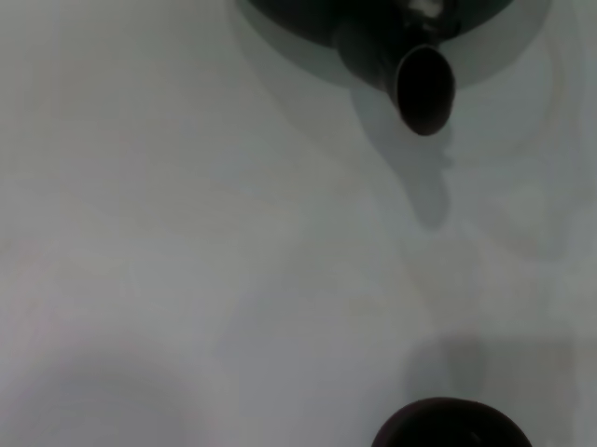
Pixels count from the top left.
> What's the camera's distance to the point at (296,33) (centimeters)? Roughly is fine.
Estimated at 22cm.
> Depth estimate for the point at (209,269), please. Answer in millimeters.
Around 207mm.
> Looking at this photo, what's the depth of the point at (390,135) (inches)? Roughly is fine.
Around 9in.
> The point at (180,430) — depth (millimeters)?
I'd say 195mm.
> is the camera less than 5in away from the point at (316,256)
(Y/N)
N
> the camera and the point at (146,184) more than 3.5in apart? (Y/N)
Y
